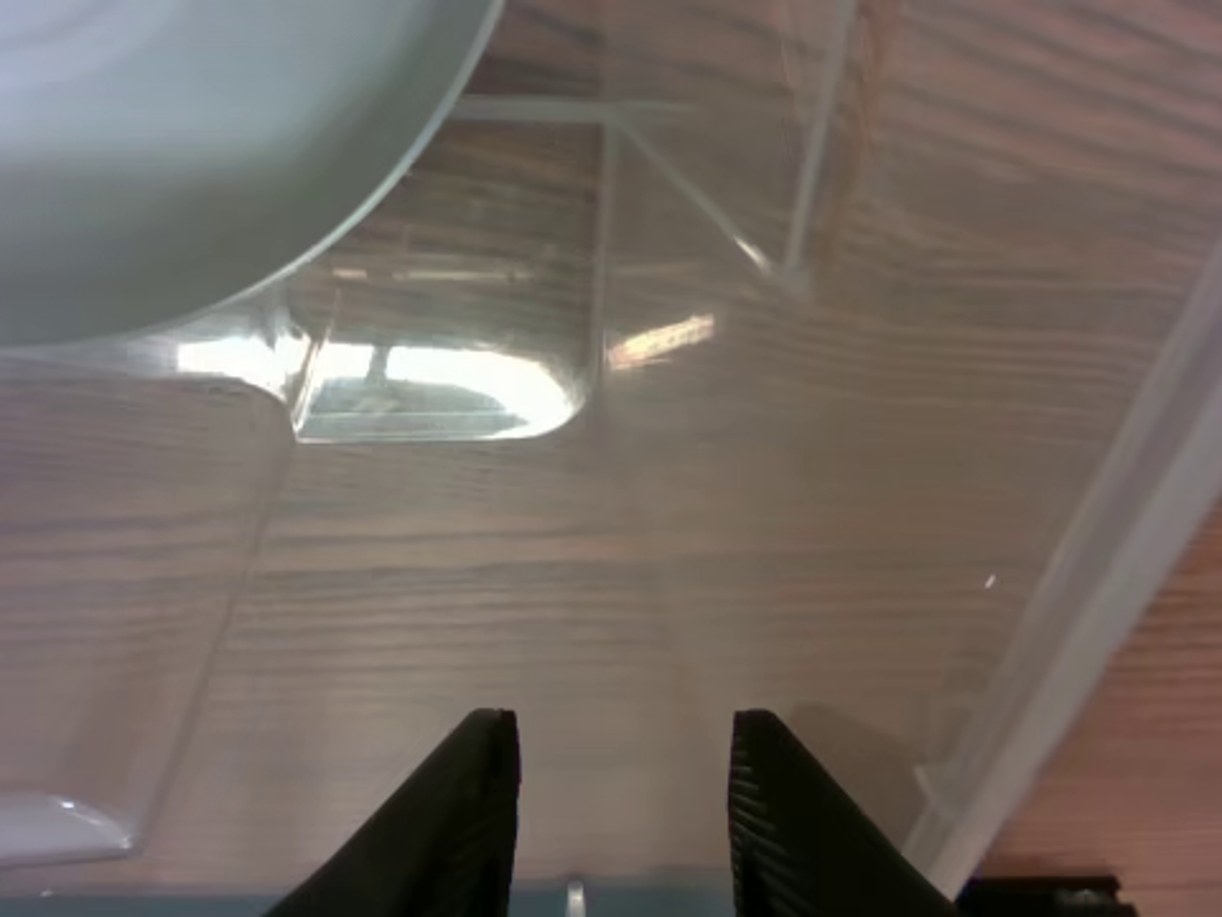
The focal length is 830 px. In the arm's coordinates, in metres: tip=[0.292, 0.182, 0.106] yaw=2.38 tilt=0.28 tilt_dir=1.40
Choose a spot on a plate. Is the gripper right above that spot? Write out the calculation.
Plate: pixel (87, 161)
Going straight down, the gripper lands at: (532, 306)
Error right in the picture ≈ -0.076 m
Error up in the picture ≈ 0.038 m
Picture right, in the arm's axes = (cos(yaw), sin(yaw)) = (cos(2.38), sin(2.38)) = (-0.724, 0.690)
Picture up, in the arm's axes = (-sin(yaw), cos(yaw)) = (-0.690, -0.724)
Move = error right × picture right + error up × picture up = -0.076 × (-0.724, 0.690) + 0.038 × (-0.690, -0.724) = (0.029, -0.080) m
Target = tip + move = (0.292, 0.182) + (0.029, -0.080) = (0.321, 0.102) m
Distance to move = √(0.029² + (-0.080)²) = 0.085 m
Lined up (within 0.02 m)? 0.085 ≥ 0.02, so no
